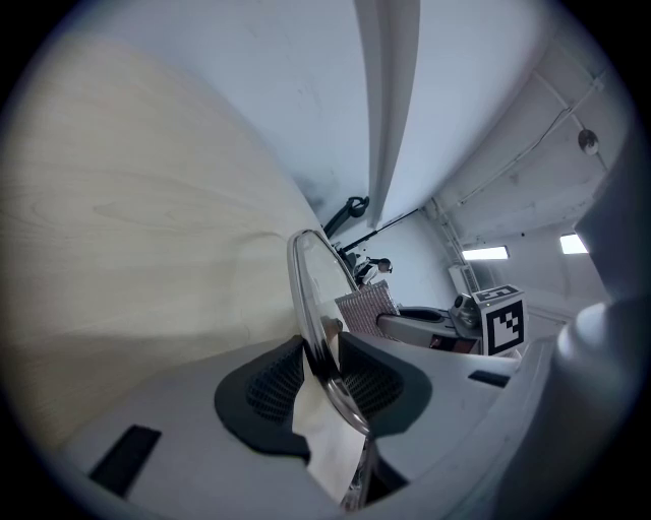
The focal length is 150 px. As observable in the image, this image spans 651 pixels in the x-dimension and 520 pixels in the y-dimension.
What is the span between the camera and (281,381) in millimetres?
71

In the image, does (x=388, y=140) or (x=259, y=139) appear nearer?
(x=259, y=139)

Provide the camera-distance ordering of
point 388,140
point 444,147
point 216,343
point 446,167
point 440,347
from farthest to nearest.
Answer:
1. point 446,167
2. point 444,147
3. point 388,140
4. point 440,347
5. point 216,343

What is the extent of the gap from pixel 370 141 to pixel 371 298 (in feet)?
3.910

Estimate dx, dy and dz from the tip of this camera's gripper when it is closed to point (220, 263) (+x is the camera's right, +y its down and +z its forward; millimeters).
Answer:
(-103, -46, 17)

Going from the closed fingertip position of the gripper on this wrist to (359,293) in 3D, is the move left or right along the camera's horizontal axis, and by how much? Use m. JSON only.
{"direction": "right", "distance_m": 0.047}

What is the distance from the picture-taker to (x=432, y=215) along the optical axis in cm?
337.7

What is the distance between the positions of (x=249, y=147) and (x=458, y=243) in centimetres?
412.5

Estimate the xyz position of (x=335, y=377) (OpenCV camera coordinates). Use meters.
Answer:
(0.008, 0.084, 0.089)

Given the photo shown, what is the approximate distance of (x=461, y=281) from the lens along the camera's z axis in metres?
2.939

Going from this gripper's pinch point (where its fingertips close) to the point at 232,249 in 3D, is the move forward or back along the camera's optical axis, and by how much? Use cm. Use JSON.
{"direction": "forward", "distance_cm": 4.1}

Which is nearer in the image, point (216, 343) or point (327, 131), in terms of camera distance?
point (216, 343)

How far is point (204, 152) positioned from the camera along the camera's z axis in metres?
0.164

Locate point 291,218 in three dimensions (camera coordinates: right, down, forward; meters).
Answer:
(-0.082, -0.097, 0.390)

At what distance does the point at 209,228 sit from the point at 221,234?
15mm

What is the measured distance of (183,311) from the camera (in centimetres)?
7.8

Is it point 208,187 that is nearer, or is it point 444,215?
point 208,187

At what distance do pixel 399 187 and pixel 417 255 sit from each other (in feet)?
8.352

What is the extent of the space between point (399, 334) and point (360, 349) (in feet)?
0.440

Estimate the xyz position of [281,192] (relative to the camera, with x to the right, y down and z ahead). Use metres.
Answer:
(-0.121, -0.186, 0.423)

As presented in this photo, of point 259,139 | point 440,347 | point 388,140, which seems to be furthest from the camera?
point 388,140

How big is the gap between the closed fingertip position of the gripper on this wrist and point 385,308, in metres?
0.122

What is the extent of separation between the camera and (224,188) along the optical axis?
0.589ft

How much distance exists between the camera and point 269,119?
1.689 feet

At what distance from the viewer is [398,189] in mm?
1650

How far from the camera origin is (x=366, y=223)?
3021 millimetres
